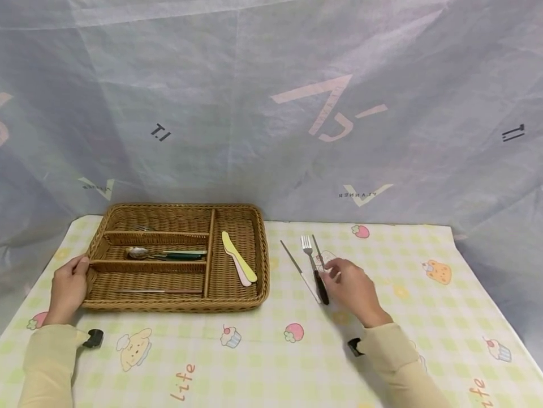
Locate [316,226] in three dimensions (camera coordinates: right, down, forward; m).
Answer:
(0.119, 0.068, 0.748)

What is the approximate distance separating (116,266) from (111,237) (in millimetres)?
94

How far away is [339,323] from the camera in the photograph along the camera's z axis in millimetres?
561

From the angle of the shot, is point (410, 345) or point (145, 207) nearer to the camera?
point (410, 345)

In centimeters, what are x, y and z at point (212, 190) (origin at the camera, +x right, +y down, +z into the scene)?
(-13.8, -3.5, 61.7)

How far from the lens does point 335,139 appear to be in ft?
1.667

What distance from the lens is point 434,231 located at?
77.5 cm

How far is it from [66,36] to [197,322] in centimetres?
56.2

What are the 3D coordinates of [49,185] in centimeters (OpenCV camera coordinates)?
(-49.4, -4.5, 54.0)

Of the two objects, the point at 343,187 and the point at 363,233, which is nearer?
the point at 343,187

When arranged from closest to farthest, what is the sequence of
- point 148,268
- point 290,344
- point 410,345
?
1. point 410,345
2. point 290,344
3. point 148,268

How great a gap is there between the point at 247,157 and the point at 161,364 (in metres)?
0.456

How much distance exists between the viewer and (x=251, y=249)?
0.663 m

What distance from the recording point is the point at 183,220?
2.309 feet

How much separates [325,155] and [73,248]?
0.643 meters

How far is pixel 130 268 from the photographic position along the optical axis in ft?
1.881

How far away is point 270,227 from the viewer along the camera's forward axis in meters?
0.740

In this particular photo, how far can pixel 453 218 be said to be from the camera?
74.0 cm

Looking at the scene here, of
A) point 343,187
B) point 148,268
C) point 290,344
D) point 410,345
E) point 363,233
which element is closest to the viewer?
point 410,345

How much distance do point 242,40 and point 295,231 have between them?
0.514m

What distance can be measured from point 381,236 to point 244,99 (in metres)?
0.541

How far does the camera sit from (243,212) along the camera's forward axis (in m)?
0.717

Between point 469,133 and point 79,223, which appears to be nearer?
point 469,133
